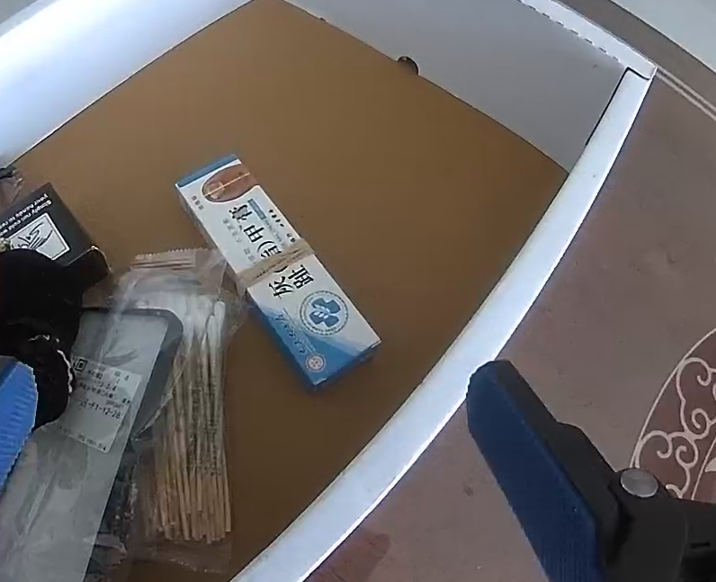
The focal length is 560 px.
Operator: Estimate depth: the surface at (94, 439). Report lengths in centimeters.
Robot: 18.8 centimeters
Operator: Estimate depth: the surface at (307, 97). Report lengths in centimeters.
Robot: 33.1 centimeters
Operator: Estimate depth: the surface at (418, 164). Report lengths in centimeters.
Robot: 31.7 centimeters
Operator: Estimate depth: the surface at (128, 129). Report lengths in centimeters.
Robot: 30.4 centimeters
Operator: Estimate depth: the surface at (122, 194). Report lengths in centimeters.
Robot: 28.3 centimeters
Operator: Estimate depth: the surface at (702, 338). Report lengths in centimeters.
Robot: 30.5 centimeters
